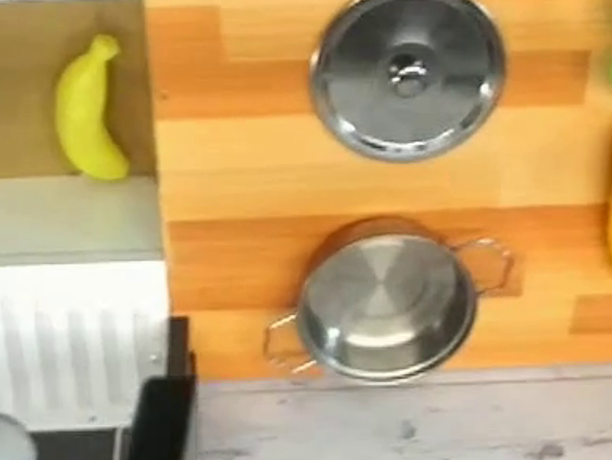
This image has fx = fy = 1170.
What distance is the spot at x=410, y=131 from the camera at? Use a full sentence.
Looking through the camera, the spot at x=410, y=131 is about 24.2 inches away.
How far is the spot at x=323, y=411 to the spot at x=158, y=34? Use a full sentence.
In the real scene, the spot at x=323, y=411 and the spot at x=158, y=34 are separated by 9.6 inches, point to point.
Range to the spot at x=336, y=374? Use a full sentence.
Measured from the camera, the spot at x=336, y=374 is 26.6 inches away.
